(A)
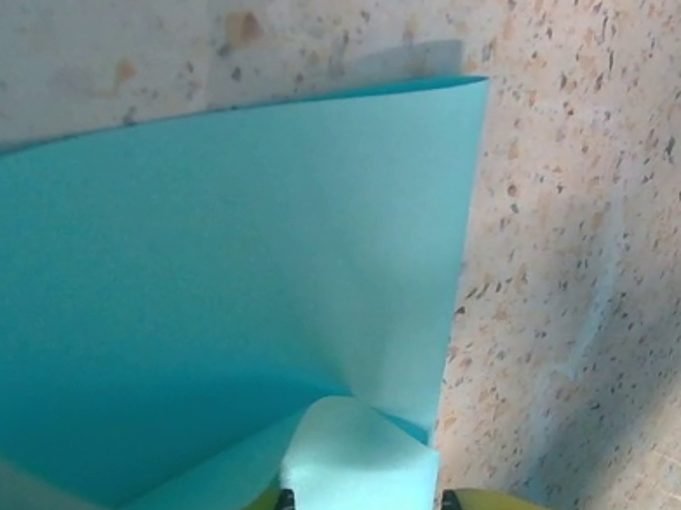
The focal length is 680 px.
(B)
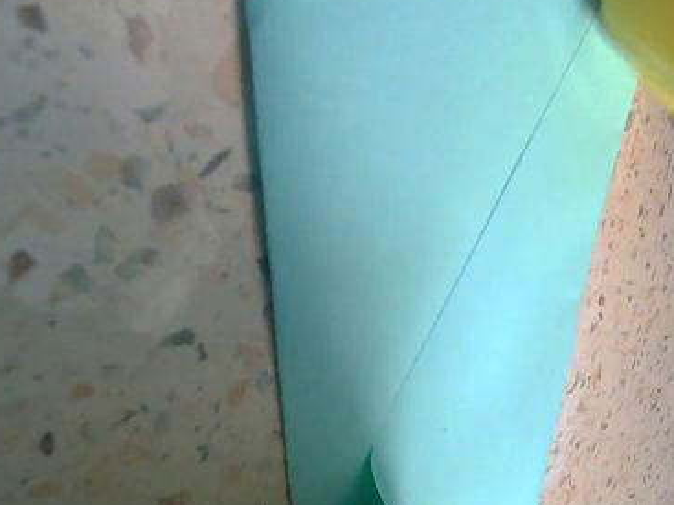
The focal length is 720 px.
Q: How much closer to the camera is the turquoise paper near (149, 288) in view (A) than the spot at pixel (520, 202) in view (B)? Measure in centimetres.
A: 2.7 centimetres.
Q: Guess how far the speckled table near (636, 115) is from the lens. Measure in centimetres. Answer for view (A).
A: 12.4 centimetres.
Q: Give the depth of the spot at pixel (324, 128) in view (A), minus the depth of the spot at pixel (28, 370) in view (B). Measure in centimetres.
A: 2.1 centimetres.
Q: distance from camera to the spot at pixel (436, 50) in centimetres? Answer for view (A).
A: 8.1 centimetres.
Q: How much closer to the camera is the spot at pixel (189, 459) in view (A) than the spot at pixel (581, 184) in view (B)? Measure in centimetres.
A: 2.6 centimetres.
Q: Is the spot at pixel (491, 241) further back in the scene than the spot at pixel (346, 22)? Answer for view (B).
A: Yes.
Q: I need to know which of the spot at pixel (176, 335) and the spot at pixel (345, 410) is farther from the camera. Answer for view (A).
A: The spot at pixel (345, 410).
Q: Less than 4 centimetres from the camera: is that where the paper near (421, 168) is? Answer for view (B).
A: No.
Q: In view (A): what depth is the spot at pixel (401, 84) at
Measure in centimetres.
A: 7.9 centimetres.
